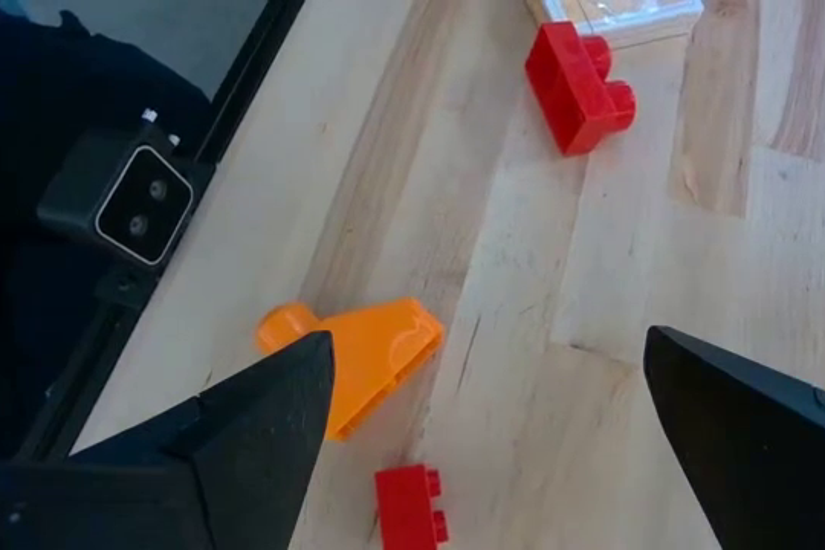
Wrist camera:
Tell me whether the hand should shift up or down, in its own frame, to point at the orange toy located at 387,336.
Down
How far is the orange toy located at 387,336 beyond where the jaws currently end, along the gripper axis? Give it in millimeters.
84 millimeters
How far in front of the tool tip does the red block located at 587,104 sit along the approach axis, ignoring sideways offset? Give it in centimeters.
16.4 centimeters
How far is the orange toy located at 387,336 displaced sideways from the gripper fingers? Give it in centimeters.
3.8 centimeters to the left
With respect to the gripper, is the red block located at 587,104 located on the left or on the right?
Right
